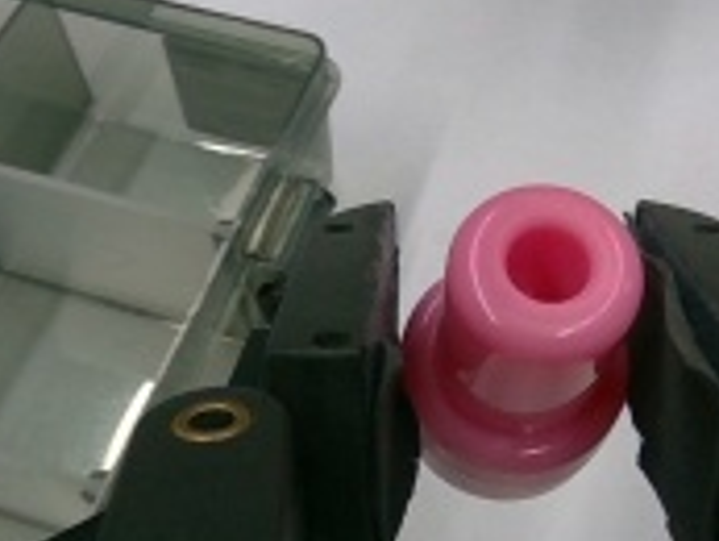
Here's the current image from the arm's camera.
I'd like to know the distance between the surface at x=534, y=401 and the surface at x=193, y=522.

4.1 cm.

Which is farther out, the surface at x=583, y=488 or the surface at x=164, y=201?

The surface at x=164, y=201.

How much distance lies between the surface at x=205, y=197 and the surface at x=579, y=538, point to point?

11.3 cm.

Can you tell how far the surface at x=579, y=538 is from the camera?

16.9 cm.

What is the distance between the surface at x=687, y=268 and the surface at x=164, y=201, measured point to point?

14.8 cm.

